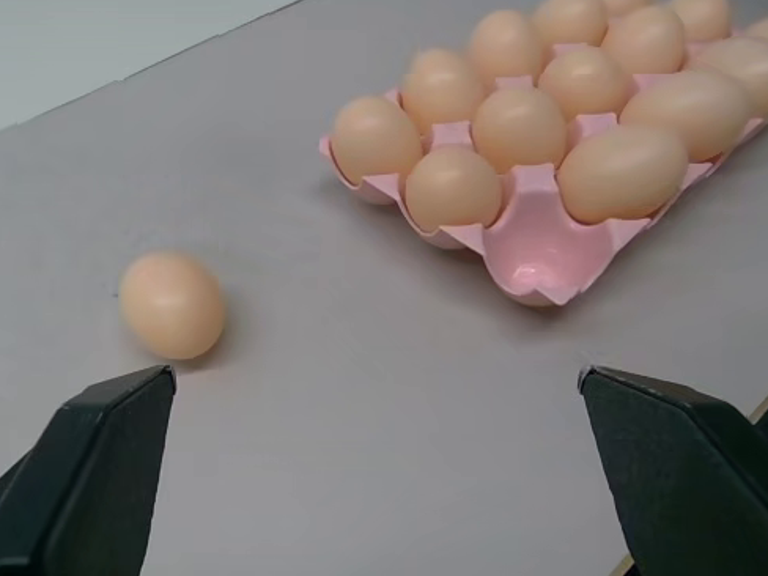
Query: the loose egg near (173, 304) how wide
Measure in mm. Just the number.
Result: 44
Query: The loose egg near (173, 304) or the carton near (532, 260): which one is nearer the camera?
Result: loose egg
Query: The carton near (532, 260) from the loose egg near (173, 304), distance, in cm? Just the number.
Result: 14.8
